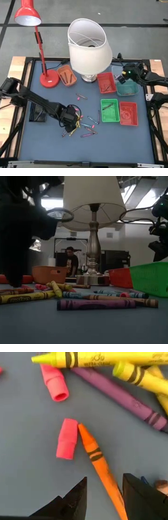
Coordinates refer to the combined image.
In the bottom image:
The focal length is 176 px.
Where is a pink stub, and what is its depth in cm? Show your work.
Location: (67, 439)
Edges: (63, 458), (71, 418)
Apparent span = √((71 - 63)² + (458 - 418)²) = 41 px
True span ≈ 2.5 cm
Depth = focal length × true span / apparent span = 176 × 2.5 / 41 = 10.7 cm
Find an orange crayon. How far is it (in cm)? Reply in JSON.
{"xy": [102, 468], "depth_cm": 11.0}
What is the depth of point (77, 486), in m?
0.08
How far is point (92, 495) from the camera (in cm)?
12.1
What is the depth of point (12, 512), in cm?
12.0
